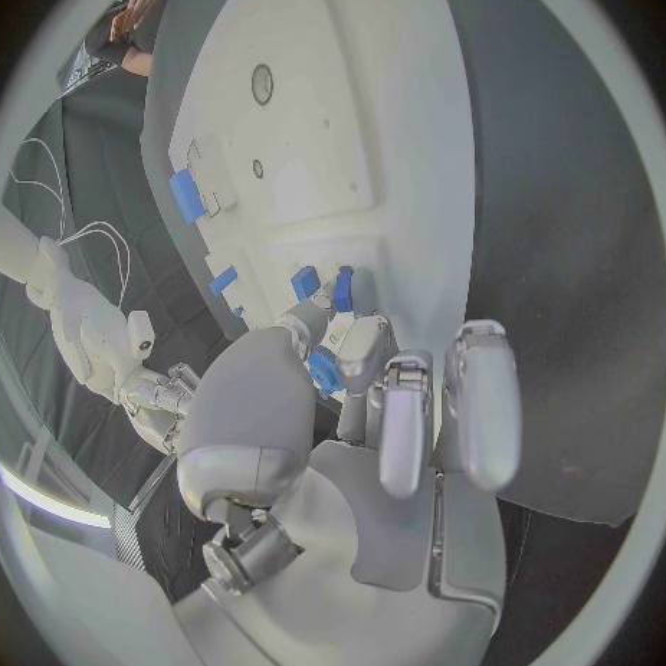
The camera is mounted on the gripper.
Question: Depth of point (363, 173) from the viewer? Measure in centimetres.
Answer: 8.7 centimeters

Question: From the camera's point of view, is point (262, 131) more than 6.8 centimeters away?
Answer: yes

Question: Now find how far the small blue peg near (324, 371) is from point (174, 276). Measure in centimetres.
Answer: 132.8 centimeters

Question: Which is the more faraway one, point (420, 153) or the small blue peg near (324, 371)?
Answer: the small blue peg near (324, 371)

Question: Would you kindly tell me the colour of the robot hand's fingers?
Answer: Light grey or silver

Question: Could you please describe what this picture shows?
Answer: A wide-angle view from a robot's wrist shows its grey mechanical hand reaching towards a pale panel fitted with several small blue parts, with another robot arm off to the left.

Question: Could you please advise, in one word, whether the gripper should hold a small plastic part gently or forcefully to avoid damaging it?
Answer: Gently

